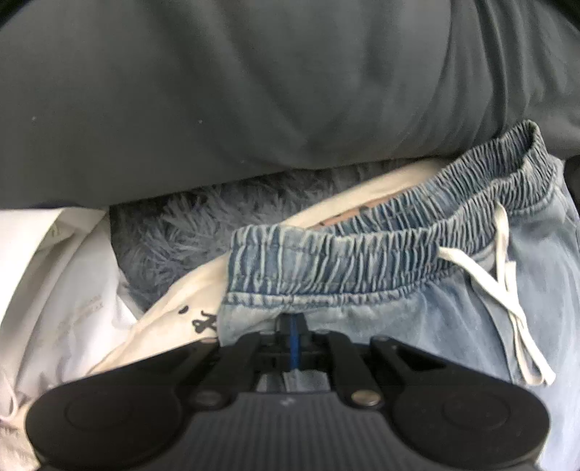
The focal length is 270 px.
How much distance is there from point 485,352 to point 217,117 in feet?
0.747

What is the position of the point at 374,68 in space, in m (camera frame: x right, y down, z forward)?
(0.034, -0.077, 0.088)

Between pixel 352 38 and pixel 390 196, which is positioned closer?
pixel 352 38

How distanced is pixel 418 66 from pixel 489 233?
14.7 cm

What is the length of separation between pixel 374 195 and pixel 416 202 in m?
0.034

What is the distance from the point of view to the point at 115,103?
2.50 inches

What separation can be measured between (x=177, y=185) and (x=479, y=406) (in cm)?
15.2

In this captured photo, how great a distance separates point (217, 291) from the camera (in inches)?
5.81

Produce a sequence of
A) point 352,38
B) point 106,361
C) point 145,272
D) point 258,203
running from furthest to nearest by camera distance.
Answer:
1. point 258,203
2. point 145,272
3. point 106,361
4. point 352,38

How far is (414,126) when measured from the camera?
0.427ft

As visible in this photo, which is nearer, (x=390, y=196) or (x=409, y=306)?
(x=409, y=306)

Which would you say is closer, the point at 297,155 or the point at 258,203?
the point at 297,155

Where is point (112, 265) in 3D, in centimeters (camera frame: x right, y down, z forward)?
(-11.9, 1.0, 14.3)

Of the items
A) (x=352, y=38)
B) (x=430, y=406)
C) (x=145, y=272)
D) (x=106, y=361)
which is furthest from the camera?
(x=145, y=272)

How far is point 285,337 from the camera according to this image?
0.328 feet

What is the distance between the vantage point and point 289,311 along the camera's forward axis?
0.418 feet

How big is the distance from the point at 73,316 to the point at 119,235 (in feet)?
0.213

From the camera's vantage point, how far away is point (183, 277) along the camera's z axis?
0.510 ft

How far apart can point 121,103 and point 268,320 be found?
0.113 metres

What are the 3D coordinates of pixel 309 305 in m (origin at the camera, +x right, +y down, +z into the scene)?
(0.008, 0.029, 0.134)

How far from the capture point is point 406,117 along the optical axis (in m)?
0.120

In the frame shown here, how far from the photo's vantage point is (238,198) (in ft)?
0.584

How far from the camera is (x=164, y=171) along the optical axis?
105mm
